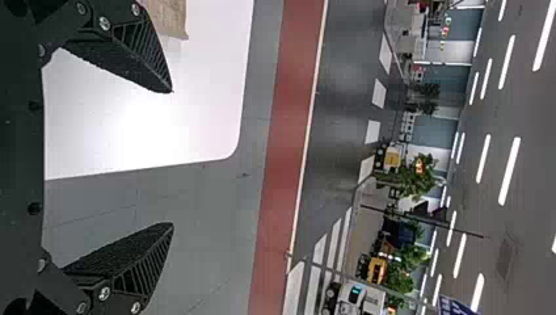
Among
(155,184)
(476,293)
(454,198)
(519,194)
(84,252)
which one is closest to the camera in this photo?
(84,252)

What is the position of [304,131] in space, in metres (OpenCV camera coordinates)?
(0.239, -0.258, 3.025)

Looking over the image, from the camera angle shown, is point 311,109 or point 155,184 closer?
point 155,184

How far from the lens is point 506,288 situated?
4.291 metres

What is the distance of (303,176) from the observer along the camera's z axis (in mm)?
3212

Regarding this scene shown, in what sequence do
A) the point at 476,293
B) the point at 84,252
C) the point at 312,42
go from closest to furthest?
the point at 84,252
the point at 312,42
the point at 476,293

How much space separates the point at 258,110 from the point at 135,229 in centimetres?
116.8

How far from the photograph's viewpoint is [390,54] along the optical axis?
7.591 m

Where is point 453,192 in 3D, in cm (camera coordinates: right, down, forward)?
(681.4, 143.5, 1128.7)

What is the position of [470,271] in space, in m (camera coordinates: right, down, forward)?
(4.245, 2.593, 6.375)

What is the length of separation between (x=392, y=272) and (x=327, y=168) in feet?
25.739

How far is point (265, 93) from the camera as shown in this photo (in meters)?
2.152

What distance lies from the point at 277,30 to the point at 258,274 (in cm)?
210.9

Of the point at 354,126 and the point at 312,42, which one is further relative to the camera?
the point at 354,126

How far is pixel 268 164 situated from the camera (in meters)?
2.411

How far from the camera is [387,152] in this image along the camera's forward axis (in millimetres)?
8415

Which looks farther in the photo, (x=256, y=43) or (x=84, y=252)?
(x=256, y=43)

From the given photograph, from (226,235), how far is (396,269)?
10212mm

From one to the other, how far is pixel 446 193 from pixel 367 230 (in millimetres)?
5671

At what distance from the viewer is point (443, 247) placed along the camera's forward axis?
10.458 meters

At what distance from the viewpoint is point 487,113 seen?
7975 millimetres

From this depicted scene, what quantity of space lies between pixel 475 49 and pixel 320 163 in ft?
42.739

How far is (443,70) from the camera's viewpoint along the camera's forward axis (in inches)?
537.54
